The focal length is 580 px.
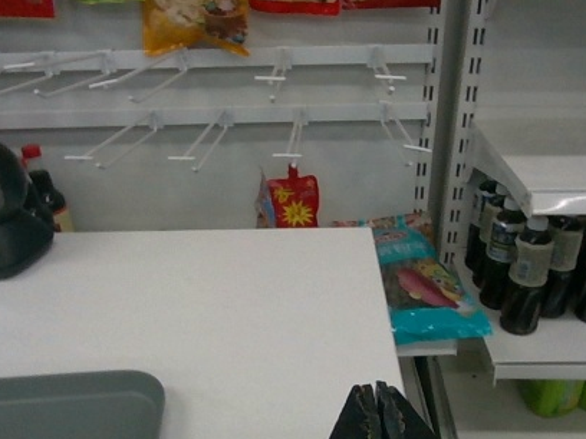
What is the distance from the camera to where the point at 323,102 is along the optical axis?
104.3 cm

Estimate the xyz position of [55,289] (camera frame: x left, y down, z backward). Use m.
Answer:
(0.229, 0.068, -0.562)

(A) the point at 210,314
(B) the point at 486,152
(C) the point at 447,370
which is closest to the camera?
(A) the point at 210,314

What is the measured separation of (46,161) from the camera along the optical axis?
1098mm

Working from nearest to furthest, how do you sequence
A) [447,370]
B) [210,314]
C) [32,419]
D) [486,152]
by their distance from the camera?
1. [32,419]
2. [210,314]
3. [486,152]
4. [447,370]

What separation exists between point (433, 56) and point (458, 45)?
2.13 inches

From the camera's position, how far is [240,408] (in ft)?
1.345

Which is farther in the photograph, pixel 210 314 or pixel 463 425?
pixel 463 425

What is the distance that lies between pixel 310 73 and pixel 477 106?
30.4 centimetres

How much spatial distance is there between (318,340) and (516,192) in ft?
1.515

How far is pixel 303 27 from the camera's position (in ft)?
3.238

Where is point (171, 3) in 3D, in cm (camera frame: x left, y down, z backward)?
(18.6, -33.3, -93.6)

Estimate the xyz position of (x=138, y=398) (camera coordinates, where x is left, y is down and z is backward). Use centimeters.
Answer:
(11.1, 13.0, -41.2)

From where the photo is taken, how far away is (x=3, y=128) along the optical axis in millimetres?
1065

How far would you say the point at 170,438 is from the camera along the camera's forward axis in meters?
0.387

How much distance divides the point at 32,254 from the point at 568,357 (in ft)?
2.580

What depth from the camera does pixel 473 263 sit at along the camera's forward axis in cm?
109.2

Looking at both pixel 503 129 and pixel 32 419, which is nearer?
pixel 32 419

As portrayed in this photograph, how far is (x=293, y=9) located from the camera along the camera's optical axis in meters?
0.949

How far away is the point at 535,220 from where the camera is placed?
88.4cm

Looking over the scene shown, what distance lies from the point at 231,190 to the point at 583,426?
2.706 ft

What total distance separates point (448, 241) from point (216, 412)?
0.839 meters

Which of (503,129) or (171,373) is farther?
(503,129)
